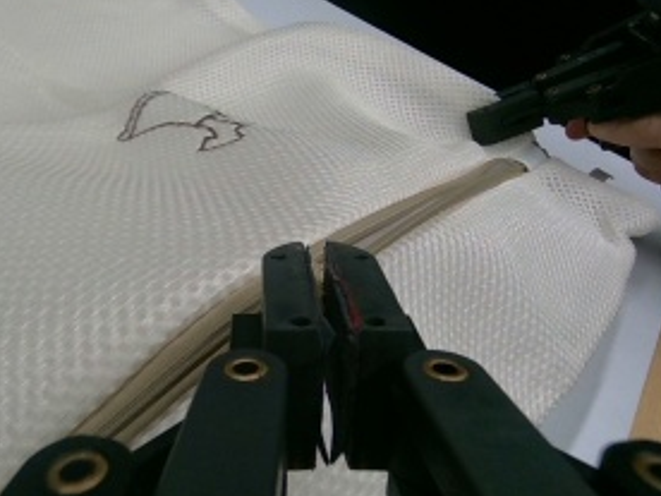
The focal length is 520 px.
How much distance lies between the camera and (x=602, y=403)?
0.949 ft

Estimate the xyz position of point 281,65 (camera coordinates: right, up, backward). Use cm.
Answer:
(-3.3, 11.8, -33.9)

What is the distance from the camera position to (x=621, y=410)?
29.1 centimetres

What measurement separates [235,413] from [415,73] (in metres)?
0.321

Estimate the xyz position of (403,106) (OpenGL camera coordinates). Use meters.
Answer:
(0.045, 0.089, -0.338)

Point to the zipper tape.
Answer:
(425, 212)

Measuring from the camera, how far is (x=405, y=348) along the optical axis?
0.080m

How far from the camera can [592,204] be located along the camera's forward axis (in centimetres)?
29.4

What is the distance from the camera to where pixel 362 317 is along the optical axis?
83 mm

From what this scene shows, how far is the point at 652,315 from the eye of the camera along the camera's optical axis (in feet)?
1.200

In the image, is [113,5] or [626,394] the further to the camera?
[113,5]

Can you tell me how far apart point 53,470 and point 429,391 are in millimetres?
46

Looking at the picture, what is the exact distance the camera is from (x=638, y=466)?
6.3 cm

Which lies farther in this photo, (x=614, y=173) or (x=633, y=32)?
(x=614, y=173)

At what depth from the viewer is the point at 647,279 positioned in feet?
1.285

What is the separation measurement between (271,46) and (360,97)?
0.224 ft

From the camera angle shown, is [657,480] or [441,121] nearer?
[657,480]

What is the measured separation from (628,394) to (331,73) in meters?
0.254
